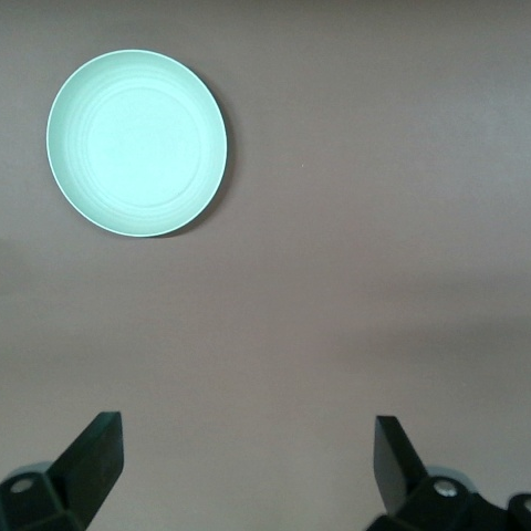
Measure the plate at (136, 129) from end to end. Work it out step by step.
True size ≈ 22.7 cm
Endpoints: (136, 50), (136, 236)
Apparent size = 236 − 50 = 186 px
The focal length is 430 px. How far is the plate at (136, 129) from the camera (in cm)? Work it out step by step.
Distance = focal length × true size ÷ apparent size = 430 × 22.7 ÷ 186 = 52.5 cm
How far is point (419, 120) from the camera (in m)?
0.545
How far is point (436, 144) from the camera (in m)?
0.549
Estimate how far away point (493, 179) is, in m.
0.555
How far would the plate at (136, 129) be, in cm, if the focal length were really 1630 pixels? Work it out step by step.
Distance = focal length × true size ÷ apparent size = 1630 × 22.7 ÷ 186 = 198.9 cm
